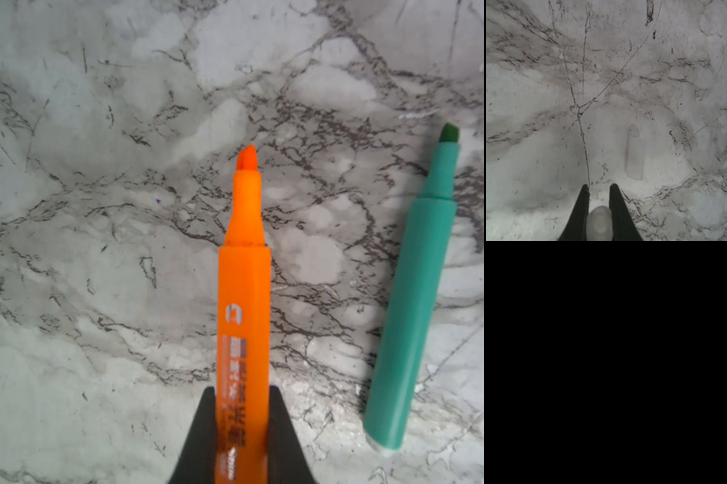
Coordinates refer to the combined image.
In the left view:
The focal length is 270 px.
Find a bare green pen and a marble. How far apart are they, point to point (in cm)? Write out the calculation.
Bare green pen: pixel (412, 319), depth ≈ 10.4 cm
Marble: pixel (51, 209), depth ≈ 15.0 cm
Gap in the image plane ≈ 17.6 cm
Depth gap = 15.0 - 10.4 = 4.6 cm
Total distance = √(gap in the image plane² + depth gap²) = √(17.6² + 4.6²) = 18.2 cm
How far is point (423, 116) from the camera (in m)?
0.11
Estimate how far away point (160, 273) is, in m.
0.14
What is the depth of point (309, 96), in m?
0.12
